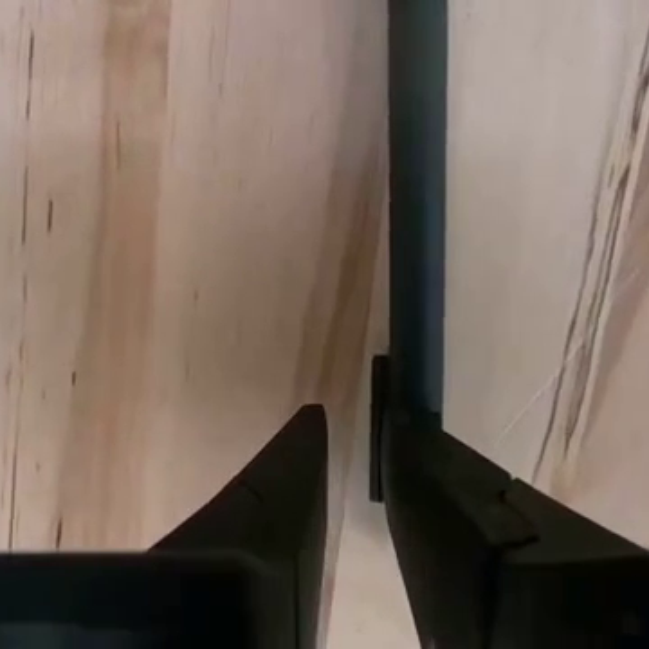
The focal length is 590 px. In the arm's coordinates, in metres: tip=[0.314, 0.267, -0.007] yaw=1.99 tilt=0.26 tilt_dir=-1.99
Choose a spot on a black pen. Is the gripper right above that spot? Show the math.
Black pen: pixel (413, 215)
Spot straight below the gripper: (364, 424)
Error right in the image ≈ 0.007 m
Error up in the image ≈ 0.038 m
Image right, in the arm's axes = (cos(yaw), sin(yaw)) = (cos(1.99), sin(1.99)) = (-0.407, 0.913)
Image up, in the arm's axes = (-sin(yaw), cos(yaw)) = (-0.913, -0.407)
Move = error right * image right + error up * image up = 0.007 * (-0.407, 0.913) + 0.038 * (-0.913, -0.407) = (-0.038, -0.009) m
Goal = tip + move = (0.314, 0.267) + (-0.038, -0.009) = (0.276, 0.258) m
Length of the move = sqrt((-0.038)^2 + (-0.009)^2) = 0.039 m
Lined up (within 0.02 m)? 0.039 >= 0.02, so no
